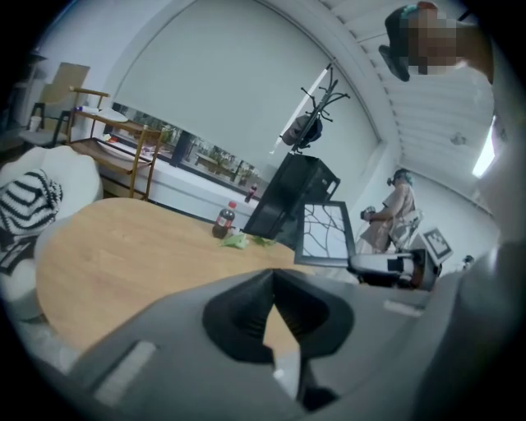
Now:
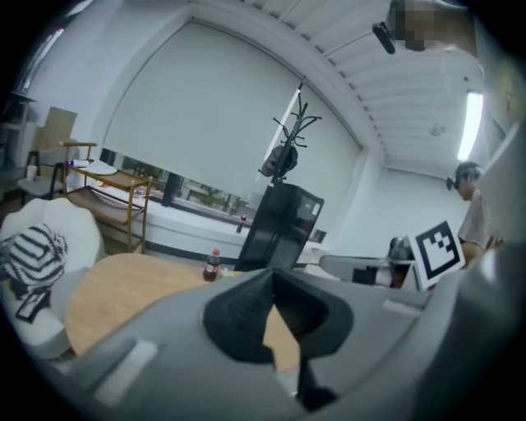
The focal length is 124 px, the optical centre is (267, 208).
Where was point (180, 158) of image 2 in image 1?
[196, 116]
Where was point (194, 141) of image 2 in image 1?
[213, 100]
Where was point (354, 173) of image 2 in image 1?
[369, 165]
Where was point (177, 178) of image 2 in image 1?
[189, 140]
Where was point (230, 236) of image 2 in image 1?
[238, 204]
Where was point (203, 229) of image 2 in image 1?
[211, 192]
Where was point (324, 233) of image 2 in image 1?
hidden
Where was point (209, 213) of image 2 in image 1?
[218, 179]
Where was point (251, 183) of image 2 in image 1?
[267, 155]
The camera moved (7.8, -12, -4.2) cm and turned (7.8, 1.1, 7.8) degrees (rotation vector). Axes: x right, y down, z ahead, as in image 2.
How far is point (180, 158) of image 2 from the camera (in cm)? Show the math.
Match in image 1: (196, 116)
Lens distortion: too large to triangulate
Estimated depth ≈ 96.7 cm
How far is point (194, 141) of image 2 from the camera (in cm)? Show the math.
Match in image 1: (213, 100)
Lens distortion: too large to triangulate
Estimated depth ≈ 97.6 cm
